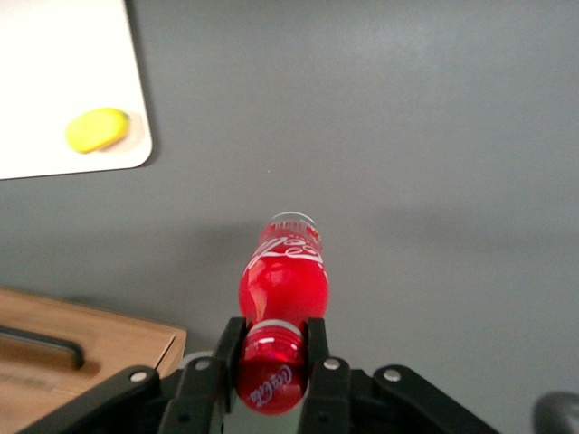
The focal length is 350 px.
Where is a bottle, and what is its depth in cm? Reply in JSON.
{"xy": [282, 276], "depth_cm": 17.1}
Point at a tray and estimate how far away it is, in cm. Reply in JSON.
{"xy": [54, 136], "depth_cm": 47.2}
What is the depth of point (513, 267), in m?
0.530
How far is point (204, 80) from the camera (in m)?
0.458
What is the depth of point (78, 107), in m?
0.462
